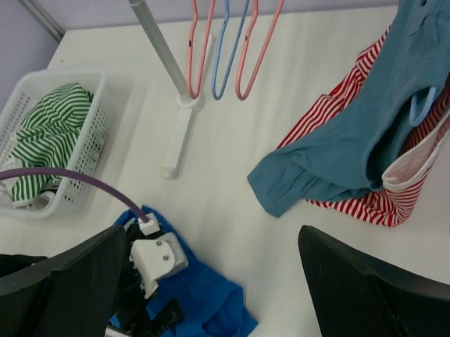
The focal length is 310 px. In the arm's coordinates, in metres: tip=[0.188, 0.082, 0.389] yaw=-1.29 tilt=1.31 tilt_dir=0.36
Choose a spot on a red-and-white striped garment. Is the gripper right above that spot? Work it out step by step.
Red-and-white striped garment: pixel (398, 204)
Spot straight below the gripper: (286, 298)
Offset right in the image ≈ 0.146 m
Offset up in the image ≈ 0.080 m
Image right, in the arm's axes = (cos(yaw), sin(yaw)) = (cos(-1.29), sin(-1.29)) = (0.277, -0.961)
Image up, in the arm's axes = (-sin(yaw), cos(yaw)) = (0.961, 0.277)
Move = offset right * image right + offset up * image up = 0.146 * (0.277, -0.961) + 0.080 * (0.961, 0.277) = (0.117, -0.118) m
Target = tip + move = (0.188, 0.082) + (0.117, -0.118) = (0.305, -0.036) m
Length of the move = sqrt(0.117^2 + (-0.118)^2) = 0.166 m
Lined up (within 0.02 m)? 0.166 >= 0.02, so no
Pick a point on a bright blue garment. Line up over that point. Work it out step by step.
Bright blue garment: pixel (217, 323)
Spot straight below the gripper: (286, 298)
Offset right in the image ≈ -0.103 m
Offset up in the image ≈ -0.035 m
Image right, in the arm's axes = (cos(yaw), sin(yaw)) = (cos(-1.29), sin(-1.29)) = (0.277, -0.961)
Image up, in the arm's axes = (-sin(yaw), cos(yaw)) = (0.961, 0.277)
Move = offset right * image right + offset up * image up = -0.103 * (0.277, -0.961) + (-0.035) * (0.961, 0.277) = (-0.062, 0.089) m
Target = tip + move = (0.188, 0.082) + (-0.062, 0.089) = (0.126, 0.171) m
Length of the move = sqrt((-0.062)^2 + 0.089^2) = 0.108 m
Lined up already (within 0.02 m)? 0.108 >= 0.02, so no
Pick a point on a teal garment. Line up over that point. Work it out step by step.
Teal garment: pixel (339, 161)
Spot straight below the gripper: (286, 298)
Offset right in the image ≈ 0.109 m
Offset up in the image ≈ 0.202 m
Image right, in the arm's axes = (cos(yaw), sin(yaw)) = (cos(-1.29), sin(-1.29)) = (0.277, -0.961)
Image up, in the arm's axes = (-sin(yaw), cos(yaw)) = (0.961, 0.277)
Move = offset right * image right + offset up * image up = 0.109 * (0.277, -0.961) + 0.202 * (0.961, 0.277) = (0.224, -0.049) m
Target = tip + move = (0.188, 0.082) + (0.224, -0.049) = (0.412, 0.033) m
Length of the move = sqrt(0.224^2 + (-0.049)^2) = 0.229 m
Lined up already (within 0.02 m)? 0.229 >= 0.02, so no
